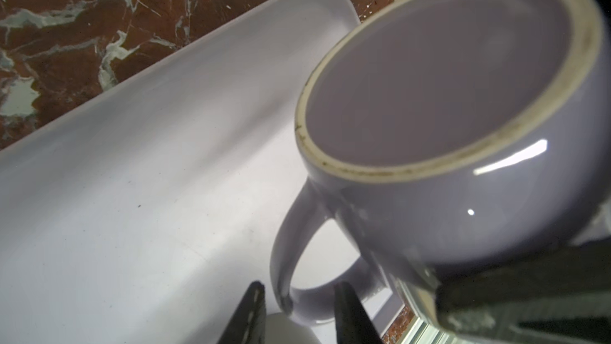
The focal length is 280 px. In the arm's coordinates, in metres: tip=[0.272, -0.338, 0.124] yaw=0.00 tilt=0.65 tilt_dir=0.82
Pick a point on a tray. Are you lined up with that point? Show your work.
Tray: at (118, 190)
Spot straight below the gripper: (294, 295)
Error right in the picture ≈ -0.061 m
Error up in the picture ≈ 0.022 m
Picture right, in the arm's axes = (cos(yaw), sin(yaw)) = (cos(0.00), sin(0.00)) = (1.000, 0.000)
Picture up, in the arm's axes = (-sin(yaw), cos(yaw)) = (0.000, 1.000)
Move = error right · picture right + error up · picture up = -0.061 · (1.000, 0.000) + 0.022 · (0.000, 1.000) = (-0.061, 0.022) m
Target = tip + move = (0.272, -0.338) + (-0.061, 0.022) = (0.211, -0.316) m
Distance to move = √((-0.061)² + 0.022²) = 0.065 m
Lined up (within 0.02 m)? 0.065 ≥ 0.02, so no
